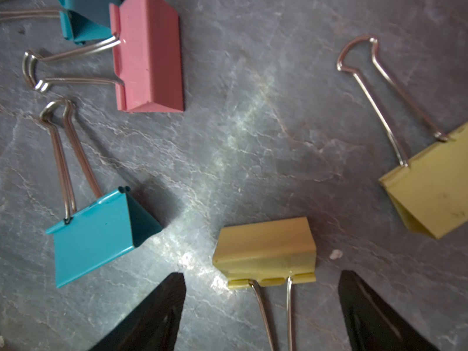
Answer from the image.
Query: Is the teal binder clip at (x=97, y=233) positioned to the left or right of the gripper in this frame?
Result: Left
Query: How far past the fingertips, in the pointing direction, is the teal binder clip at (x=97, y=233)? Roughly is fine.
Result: 2 centimeters
